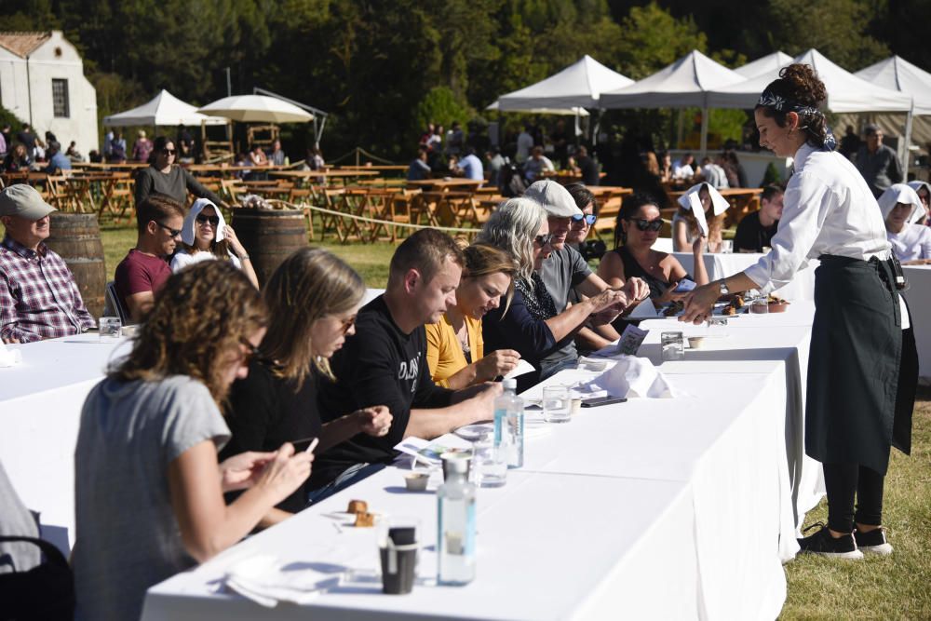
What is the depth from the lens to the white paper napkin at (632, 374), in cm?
360.9
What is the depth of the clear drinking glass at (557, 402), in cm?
331.8
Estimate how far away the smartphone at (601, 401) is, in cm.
351.2
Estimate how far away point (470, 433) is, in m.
3.180
